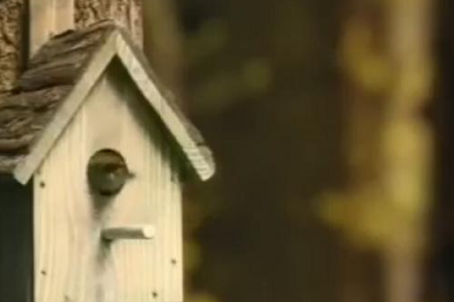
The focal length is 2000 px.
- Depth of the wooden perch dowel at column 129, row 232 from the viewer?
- 159 centimetres, roughly.
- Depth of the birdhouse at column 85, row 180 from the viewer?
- 160 centimetres, roughly.
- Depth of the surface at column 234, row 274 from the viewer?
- 212 centimetres, roughly.
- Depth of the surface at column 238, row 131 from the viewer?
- 212 centimetres, roughly.
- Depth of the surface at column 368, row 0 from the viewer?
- 211 centimetres, roughly.
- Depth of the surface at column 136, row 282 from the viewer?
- 163 centimetres, roughly.
